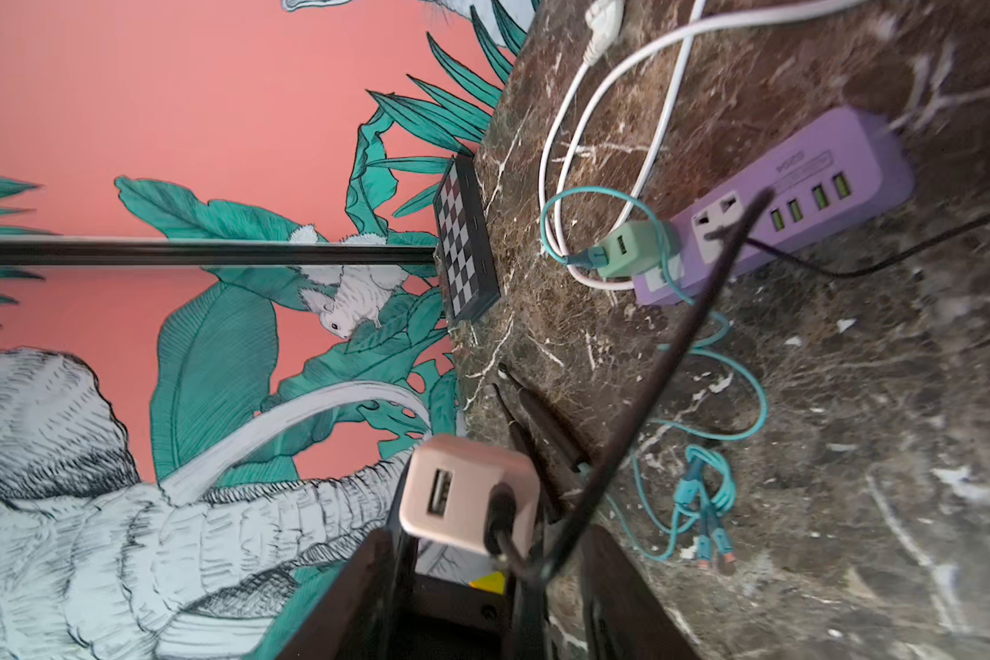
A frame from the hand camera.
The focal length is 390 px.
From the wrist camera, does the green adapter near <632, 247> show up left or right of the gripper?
right
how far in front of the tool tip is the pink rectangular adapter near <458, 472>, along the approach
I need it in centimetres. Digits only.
2.4
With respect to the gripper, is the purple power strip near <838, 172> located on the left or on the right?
right
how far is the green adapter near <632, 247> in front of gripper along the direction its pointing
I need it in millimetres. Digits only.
197
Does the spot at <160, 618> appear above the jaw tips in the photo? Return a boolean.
false
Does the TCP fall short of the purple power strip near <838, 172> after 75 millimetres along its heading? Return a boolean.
true
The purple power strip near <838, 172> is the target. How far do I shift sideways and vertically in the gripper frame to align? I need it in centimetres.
right by 17.9, up by 6.3
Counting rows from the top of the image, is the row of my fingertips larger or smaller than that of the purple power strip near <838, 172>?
larger
